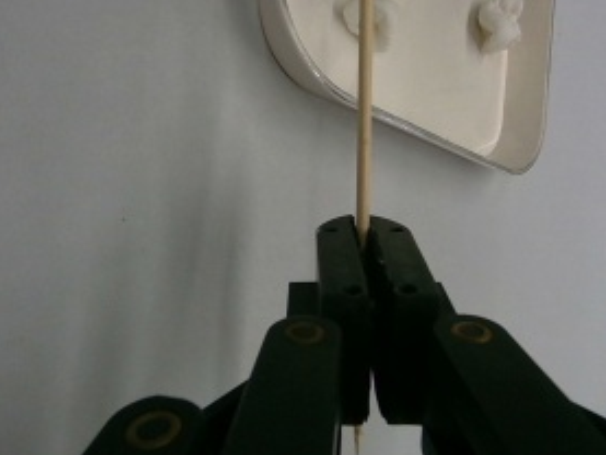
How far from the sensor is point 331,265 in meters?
0.09

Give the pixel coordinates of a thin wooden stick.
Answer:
(362, 103)

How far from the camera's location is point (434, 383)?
2.73 inches

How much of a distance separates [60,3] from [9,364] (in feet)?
0.25

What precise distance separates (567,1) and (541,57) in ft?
0.30

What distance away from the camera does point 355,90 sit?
0.15m

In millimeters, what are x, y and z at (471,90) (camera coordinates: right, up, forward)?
(71, 58, 199)

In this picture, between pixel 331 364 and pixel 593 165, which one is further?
pixel 593 165

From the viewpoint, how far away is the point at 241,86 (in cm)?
13.0

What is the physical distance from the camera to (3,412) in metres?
0.10

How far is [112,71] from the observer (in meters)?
0.11

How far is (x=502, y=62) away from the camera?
21.5 centimetres

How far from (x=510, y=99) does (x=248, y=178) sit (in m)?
0.14

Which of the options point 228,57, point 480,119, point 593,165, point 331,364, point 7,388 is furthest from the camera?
point 593,165

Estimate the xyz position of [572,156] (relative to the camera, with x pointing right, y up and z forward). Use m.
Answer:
(0.159, 0.042, 0.274)

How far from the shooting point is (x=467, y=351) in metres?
0.06

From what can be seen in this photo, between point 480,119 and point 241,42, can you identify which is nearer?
point 241,42

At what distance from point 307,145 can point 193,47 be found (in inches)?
1.71
